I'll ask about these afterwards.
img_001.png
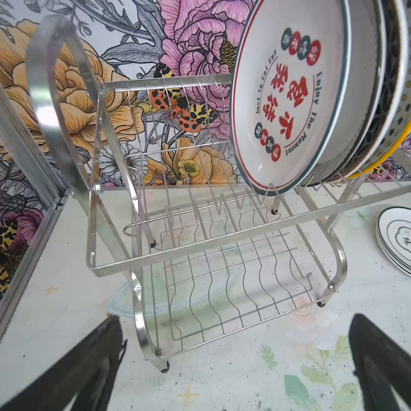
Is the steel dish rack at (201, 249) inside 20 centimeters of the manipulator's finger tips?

Yes.

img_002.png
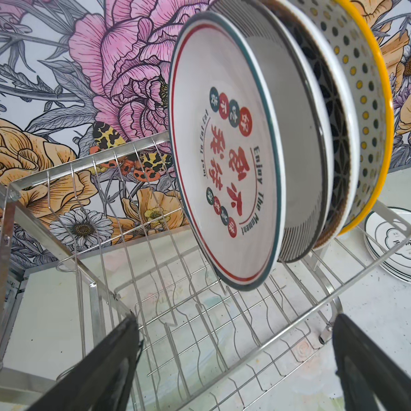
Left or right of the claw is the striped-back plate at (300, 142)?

right

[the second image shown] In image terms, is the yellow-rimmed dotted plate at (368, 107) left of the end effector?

No.

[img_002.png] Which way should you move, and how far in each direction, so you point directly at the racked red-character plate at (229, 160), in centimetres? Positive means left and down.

(+0.4, -2.7)

